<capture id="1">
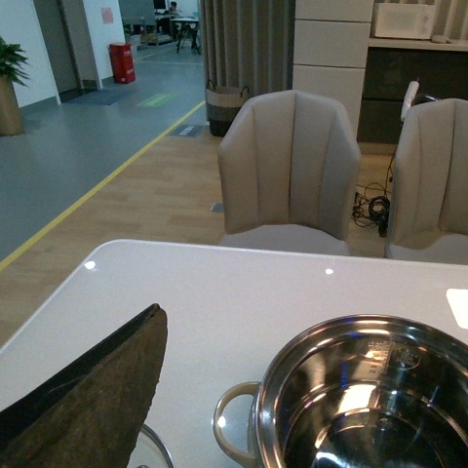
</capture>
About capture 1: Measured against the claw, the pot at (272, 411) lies left.
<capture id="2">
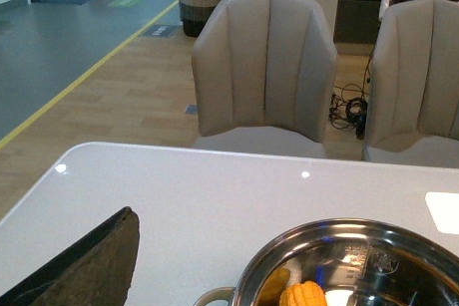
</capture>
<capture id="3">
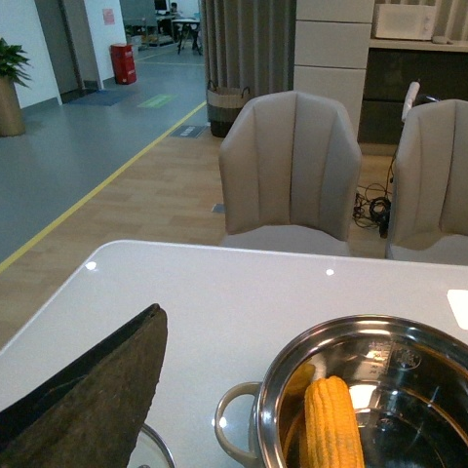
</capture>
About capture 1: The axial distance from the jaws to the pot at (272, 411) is 0.14m.
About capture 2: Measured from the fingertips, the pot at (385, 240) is 0.33m away.
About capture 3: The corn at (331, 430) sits 0.35m from the camera.
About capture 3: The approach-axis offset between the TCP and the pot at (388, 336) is 0.22m.
